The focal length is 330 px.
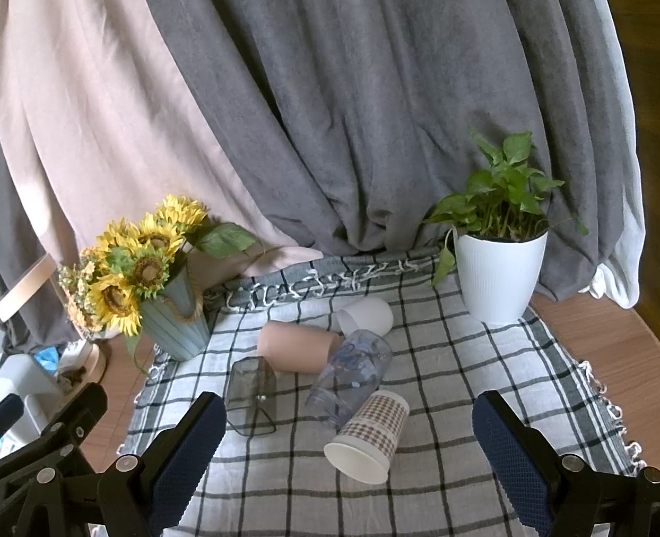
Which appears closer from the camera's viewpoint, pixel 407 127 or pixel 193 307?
pixel 407 127

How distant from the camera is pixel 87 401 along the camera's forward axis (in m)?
0.123

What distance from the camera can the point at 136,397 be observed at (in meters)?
0.498

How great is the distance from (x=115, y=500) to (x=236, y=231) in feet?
1.724

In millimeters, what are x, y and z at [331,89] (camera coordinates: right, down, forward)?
(0, -285, 465)

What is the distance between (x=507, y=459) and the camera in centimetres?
7.2

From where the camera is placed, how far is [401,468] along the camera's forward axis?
0.308 meters

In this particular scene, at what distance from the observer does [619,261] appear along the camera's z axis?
40.7 cm

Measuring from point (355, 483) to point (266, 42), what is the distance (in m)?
0.589

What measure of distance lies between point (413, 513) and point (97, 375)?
676 mm

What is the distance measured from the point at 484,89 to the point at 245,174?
44.4 centimetres

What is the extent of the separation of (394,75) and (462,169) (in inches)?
8.35

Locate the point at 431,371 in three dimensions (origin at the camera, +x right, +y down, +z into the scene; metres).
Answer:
(0.138, 0.138, 0.414)

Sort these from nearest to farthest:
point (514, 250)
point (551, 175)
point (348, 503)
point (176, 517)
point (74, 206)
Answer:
point (176, 517) < point (348, 503) < point (514, 250) < point (551, 175) < point (74, 206)

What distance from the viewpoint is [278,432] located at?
384 millimetres

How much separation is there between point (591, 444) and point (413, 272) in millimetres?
426

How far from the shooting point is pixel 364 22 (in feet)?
1.130

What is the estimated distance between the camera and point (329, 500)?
29.4cm

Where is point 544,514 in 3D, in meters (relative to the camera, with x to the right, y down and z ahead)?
(0.050, 0.056, 0.048)

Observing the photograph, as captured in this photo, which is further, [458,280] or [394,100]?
[458,280]

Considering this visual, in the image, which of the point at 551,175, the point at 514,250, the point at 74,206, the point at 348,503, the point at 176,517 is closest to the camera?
the point at 176,517

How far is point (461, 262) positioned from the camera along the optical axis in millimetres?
433

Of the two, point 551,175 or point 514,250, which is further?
point 551,175
